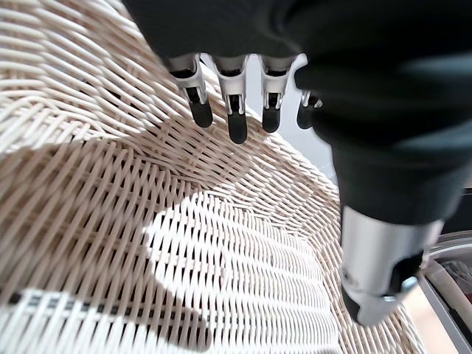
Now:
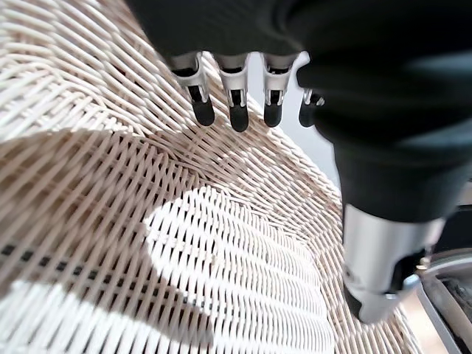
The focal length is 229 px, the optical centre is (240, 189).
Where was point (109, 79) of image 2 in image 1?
[105, 104]
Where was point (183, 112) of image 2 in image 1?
[181, 129]
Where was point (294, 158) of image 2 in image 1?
[294, 163]
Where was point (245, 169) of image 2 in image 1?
[247, 176]
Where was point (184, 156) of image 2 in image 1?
[186, 170]
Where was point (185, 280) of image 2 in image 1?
[198, 298]
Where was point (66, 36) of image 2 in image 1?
[56, 66]
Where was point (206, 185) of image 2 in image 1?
[209, 195]
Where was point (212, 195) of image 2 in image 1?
[216, 205]
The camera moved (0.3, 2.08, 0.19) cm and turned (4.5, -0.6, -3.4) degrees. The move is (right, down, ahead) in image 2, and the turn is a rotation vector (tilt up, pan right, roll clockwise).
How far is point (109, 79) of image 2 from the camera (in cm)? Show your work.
In image 1: (105, 104)
Lens distortion: small
Without the rotation = (105, 104) rotated by (-4.5, 0.6, 3.4) degrees = (116, 117)
Shift in y = 117 - 79 = 38 px
Pixels from centre = 117 - 189 = -72 px
Depth = (focal length * move down - pixels from centre * move ahead) / shift = (229 * 2.08 - (-72) * 0.19) / 38 = (476.32 - (-13.68)) / 38 = 490 / 38 = 12.9 cm
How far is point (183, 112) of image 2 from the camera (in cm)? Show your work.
In image 1: (181, 129)
Lens distortion: small
Without the rotation = (181, 129) rotated by (-4.5, 0.6, 3.4) degrees = (188, 145)
Shift in y = 145 - 112 = 33 px
Pixels from centre = 145 - 189 = -44 px
Depth = (focal length * move down - pixels from centre * move ahead) / shift = (229 * 2.08 - (-44) * 0.19) / 33 = (476.32 - (-8.36)) / 33 = 484.68 / 33 = 14.7 cm
